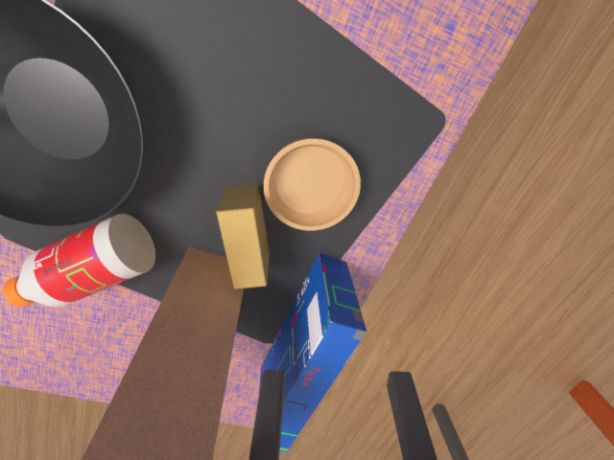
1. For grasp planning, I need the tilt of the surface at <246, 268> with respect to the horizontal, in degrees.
0
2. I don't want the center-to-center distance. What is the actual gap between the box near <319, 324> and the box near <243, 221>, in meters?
0.048
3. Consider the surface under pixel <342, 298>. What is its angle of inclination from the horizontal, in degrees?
90
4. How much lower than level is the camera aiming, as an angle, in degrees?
62
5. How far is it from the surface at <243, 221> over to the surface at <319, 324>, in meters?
0.107
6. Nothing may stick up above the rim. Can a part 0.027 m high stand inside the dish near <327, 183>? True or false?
false
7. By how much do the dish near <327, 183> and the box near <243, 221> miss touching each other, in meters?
0.006
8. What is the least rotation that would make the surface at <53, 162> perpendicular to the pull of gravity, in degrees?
32
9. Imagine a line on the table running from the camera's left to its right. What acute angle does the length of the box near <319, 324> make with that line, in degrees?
67
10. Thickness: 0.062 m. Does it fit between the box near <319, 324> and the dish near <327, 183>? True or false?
false
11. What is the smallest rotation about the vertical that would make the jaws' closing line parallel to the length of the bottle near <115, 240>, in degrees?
23
